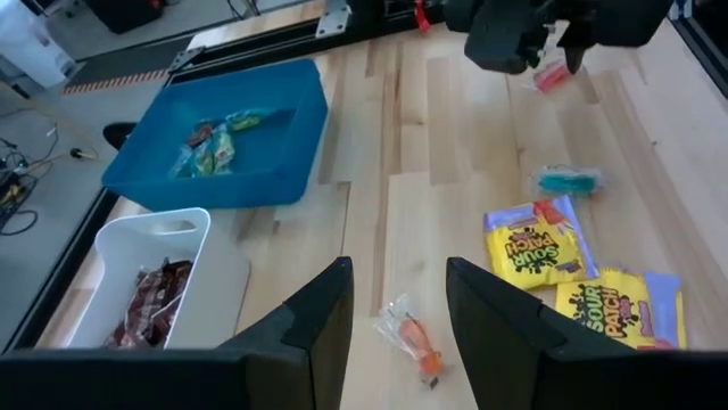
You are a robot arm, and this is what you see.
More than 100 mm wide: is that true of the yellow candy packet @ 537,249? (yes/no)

no

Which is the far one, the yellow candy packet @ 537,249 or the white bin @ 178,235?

the white bin

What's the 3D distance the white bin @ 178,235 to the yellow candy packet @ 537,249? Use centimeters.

I'd say 34.2 cm.

